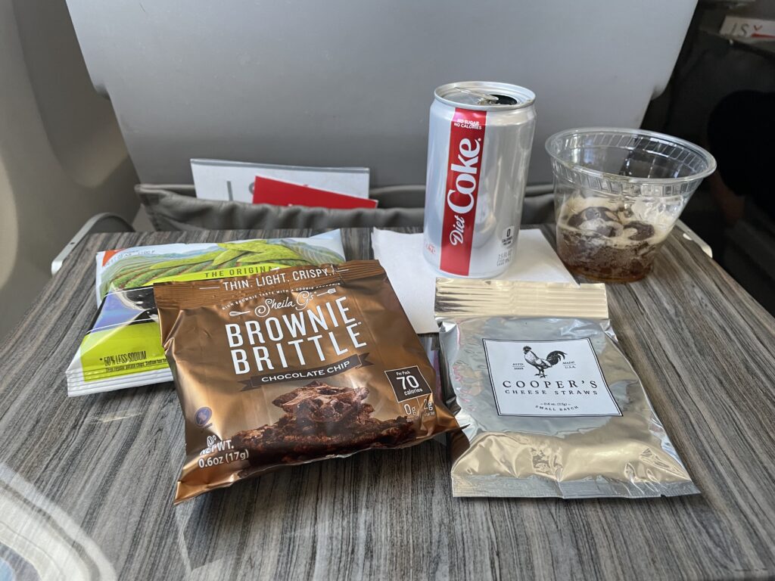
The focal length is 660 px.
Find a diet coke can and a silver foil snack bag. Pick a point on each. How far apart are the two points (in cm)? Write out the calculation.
Diet coke can: pixel (477, 176), depth ≈ 33.6 cm
Silver foil snack bag: pixel (546, 395), depth ≈ 28.8 cm
Offset in the image plane ≈ 10.7 cm
Depth offset = 33.6 - 28.8 = 4.8 cm
Distance = √(offset in the image plane² + depth offset²) = √(10.7² + 4.8²) = 11.7 cm
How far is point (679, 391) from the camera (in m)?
0.31
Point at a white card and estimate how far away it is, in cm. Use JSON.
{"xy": [246, 178], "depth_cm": 43.2}
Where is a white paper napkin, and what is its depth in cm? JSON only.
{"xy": [424, 275], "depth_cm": 38.0}
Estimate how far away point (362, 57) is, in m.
0.38
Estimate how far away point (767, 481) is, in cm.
27.1
